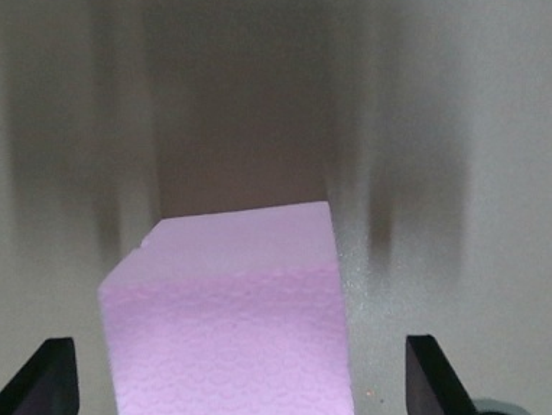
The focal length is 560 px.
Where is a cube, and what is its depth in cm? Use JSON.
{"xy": [231, 352], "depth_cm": 13.6}
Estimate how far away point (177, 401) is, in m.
0.138
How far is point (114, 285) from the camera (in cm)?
13.6
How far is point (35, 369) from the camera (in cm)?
13.1
